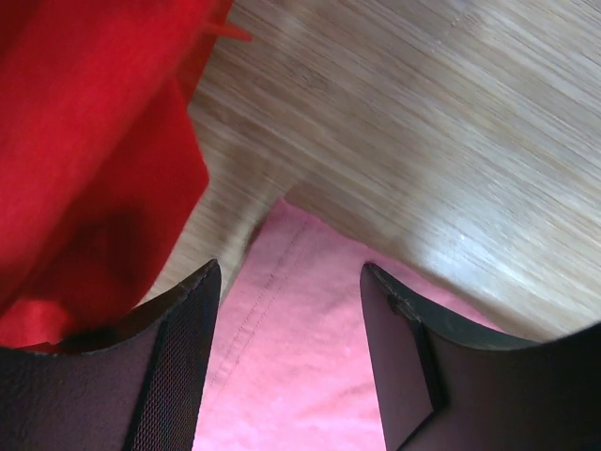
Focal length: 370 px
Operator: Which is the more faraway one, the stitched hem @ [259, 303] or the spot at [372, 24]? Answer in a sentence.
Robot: It would be the stitched hem @ [259, 303].
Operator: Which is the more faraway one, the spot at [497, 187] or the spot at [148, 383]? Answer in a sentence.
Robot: It would be the spot at [497, 187].
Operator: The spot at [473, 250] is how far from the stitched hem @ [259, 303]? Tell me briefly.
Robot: Straight line: 3.7 in.
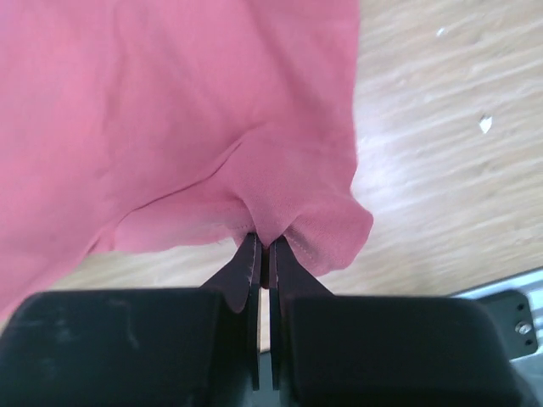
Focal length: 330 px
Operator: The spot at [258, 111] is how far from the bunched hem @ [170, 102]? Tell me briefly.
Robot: Straight line: 3.1 in.
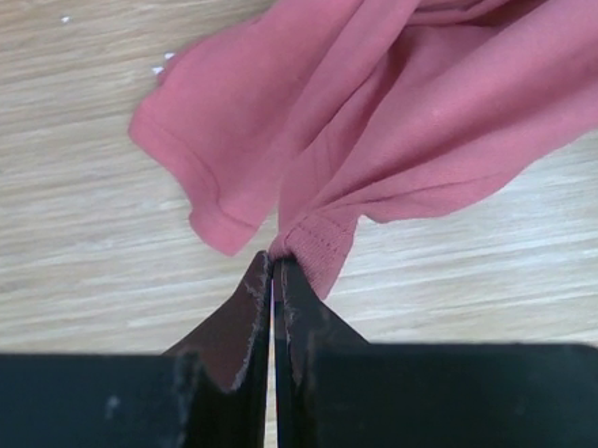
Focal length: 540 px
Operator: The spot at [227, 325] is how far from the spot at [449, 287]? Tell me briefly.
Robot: Straight line: 9.5 in.
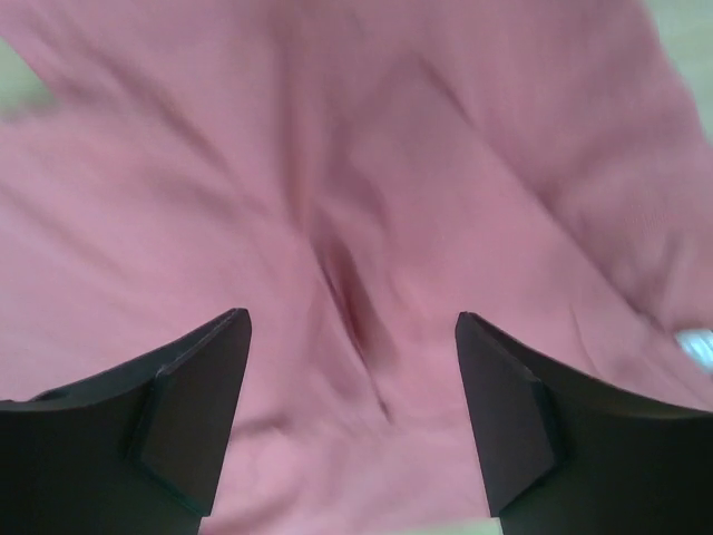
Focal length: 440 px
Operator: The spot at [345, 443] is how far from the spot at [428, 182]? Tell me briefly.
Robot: Straight line: 7.4 in.
